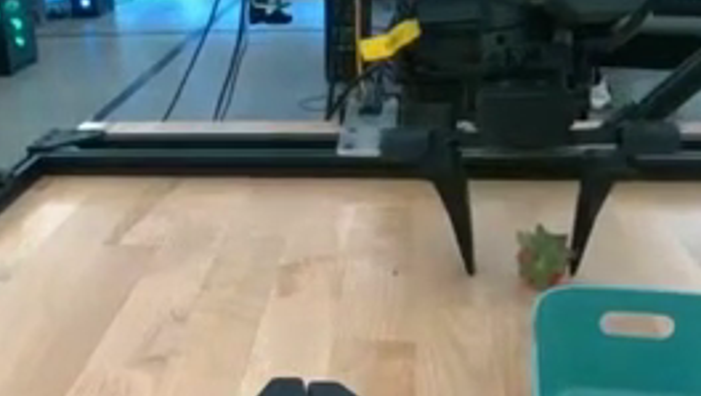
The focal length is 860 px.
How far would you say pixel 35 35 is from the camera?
17.724ft

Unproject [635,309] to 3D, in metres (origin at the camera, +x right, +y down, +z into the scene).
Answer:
(0.139, 0.056, 0.444)

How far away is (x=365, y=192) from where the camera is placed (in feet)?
2.443

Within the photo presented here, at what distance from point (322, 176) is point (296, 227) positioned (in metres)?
0.114

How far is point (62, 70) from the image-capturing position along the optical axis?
4895 mm

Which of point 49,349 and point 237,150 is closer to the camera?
point 49,349

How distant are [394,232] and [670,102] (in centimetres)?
27.0

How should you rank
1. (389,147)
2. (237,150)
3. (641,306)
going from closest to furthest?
1. (641,306)
2. (389,147)
3. (237,150)

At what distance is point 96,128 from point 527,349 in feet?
1.801

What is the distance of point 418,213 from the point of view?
69.8 cm

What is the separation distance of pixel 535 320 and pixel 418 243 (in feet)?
0.699

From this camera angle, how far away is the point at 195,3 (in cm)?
550.8

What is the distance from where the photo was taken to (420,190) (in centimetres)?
75.0

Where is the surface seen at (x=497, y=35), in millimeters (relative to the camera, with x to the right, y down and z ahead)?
(85, -95, 538)

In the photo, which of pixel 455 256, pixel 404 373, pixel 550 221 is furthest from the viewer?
pixel 550 221

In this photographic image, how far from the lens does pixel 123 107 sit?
13.067ft

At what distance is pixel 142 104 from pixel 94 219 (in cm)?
339.1

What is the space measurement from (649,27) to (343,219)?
1.860 feet

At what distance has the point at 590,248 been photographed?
0.639m

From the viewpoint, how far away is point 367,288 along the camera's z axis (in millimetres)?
578

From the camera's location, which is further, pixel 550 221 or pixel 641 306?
pixel 550 221

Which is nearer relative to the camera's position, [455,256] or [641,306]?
[641,306]

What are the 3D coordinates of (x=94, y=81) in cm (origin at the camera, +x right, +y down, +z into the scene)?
(-141.6, -64.5, 466.4)
